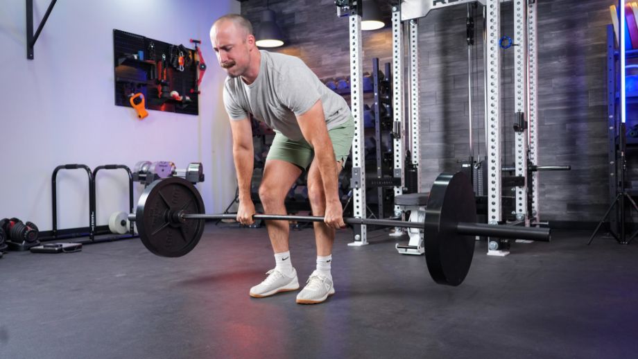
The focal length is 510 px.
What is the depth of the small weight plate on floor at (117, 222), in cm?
497.3
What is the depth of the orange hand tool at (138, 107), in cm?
543.4
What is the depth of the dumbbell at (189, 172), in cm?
514.1
